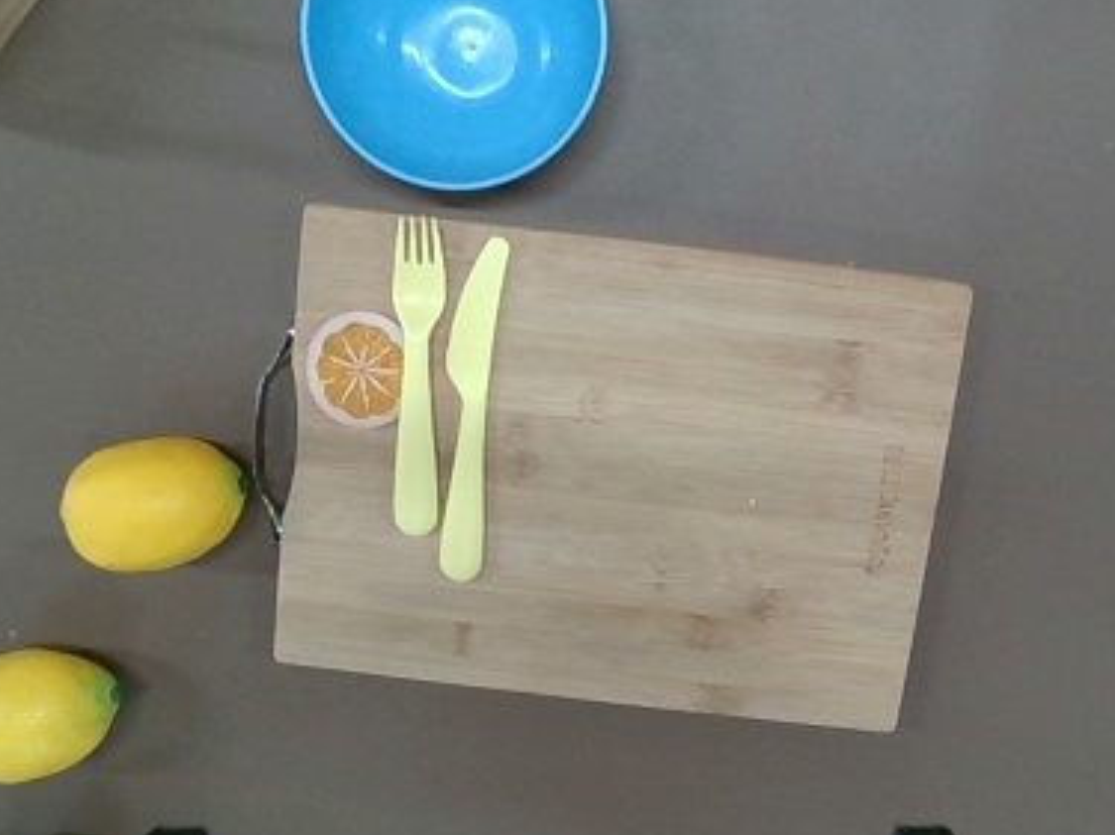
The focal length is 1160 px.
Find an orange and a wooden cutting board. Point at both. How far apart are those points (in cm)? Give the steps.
Orange: at (352, 366), depth ≈ 56.6 cm
Wooden cutting board: at (721, 426), depth ≈ 57.6 cm
Offset across the image ≈ 18.4 cm
Depth offset = 57.6 − 56.6 = 1.0 cm
Total distance = √(offset across the image² + depth offset²) = √(18.4² + 1.0²) = 18.4 cm
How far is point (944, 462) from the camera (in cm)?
59.2
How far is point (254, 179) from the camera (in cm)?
56.5
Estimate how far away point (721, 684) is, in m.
0.601
